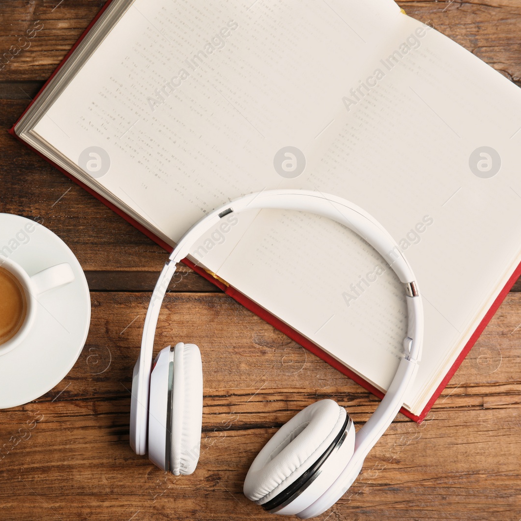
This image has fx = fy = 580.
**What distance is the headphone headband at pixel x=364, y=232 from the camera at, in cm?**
36.1 centimeters

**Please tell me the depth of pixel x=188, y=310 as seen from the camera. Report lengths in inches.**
15.6 inches

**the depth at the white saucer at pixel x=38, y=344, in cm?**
36.3 centimeters

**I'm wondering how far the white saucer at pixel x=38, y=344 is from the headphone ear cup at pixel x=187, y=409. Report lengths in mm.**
104 millimeters

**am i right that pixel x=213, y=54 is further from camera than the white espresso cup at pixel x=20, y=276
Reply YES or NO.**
YES

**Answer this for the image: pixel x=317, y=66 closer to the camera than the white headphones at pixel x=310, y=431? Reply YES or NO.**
NO

